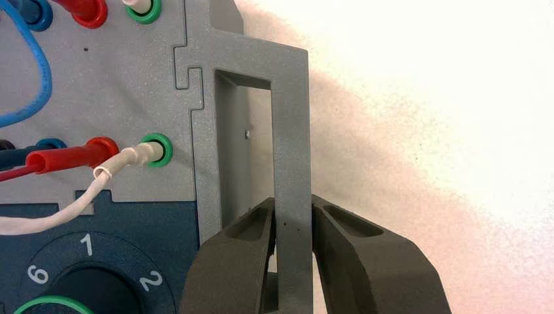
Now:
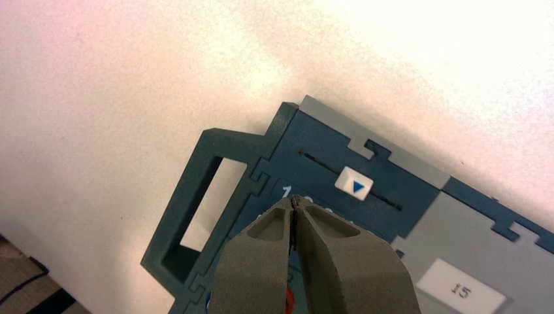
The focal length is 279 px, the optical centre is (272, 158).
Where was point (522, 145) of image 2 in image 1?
[372, 148]
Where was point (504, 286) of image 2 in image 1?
out of view
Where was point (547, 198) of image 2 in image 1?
[417, 205]
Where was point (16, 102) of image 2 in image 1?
out of view
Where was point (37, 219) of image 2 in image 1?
out of view
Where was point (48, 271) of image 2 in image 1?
out of view
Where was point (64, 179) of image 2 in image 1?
out of view
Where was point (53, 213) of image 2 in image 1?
out of view
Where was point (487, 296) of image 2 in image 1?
out of view
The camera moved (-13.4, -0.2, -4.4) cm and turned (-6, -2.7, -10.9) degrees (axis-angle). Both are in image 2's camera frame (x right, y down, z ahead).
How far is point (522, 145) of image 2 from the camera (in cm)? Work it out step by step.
In image 1: (372, 148)
Lens distortion: small
Without the rotation = (372, 148) rotated by (6, 2.7, 10.9) degrees = (391, 139)
Shift in x = 391 - 522 = -131 px
Pixels from centre = 391 - 272 = 119 px
Depth = (focal length · move right - pixels from centre · move ahead) / shift = (279 · (-13.4) - 119 · (-4.4)) / (-131) = (-3738.6 - (-523.6)) / (-131) = -3215 / (-131) = 24.5 cm
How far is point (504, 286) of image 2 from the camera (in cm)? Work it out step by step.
In image 1: out of view, so can't triangulate
Depth by eye ≈ 17.0 cm
